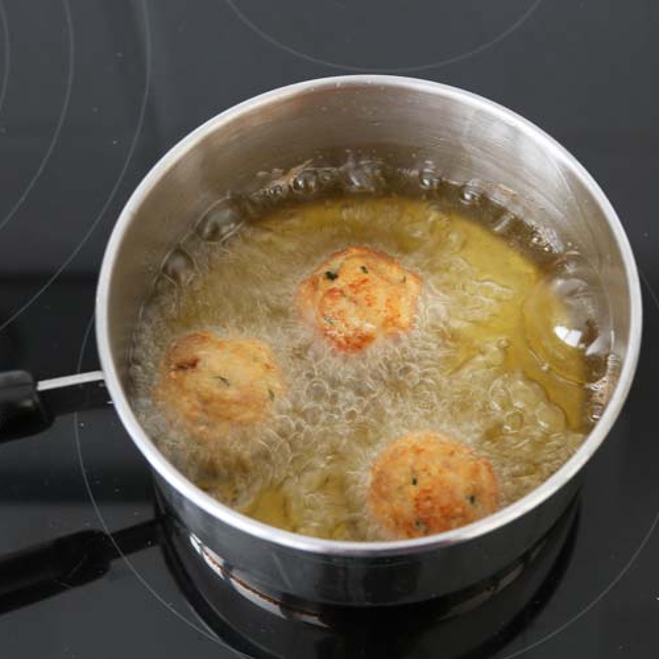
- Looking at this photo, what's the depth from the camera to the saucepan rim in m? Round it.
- The range from the camera to the saucepan rim is 0.48 metres.
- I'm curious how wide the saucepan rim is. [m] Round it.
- The saucepan rim is approximately 0.16 metres in width.
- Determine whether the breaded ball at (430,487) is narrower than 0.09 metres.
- Yes.
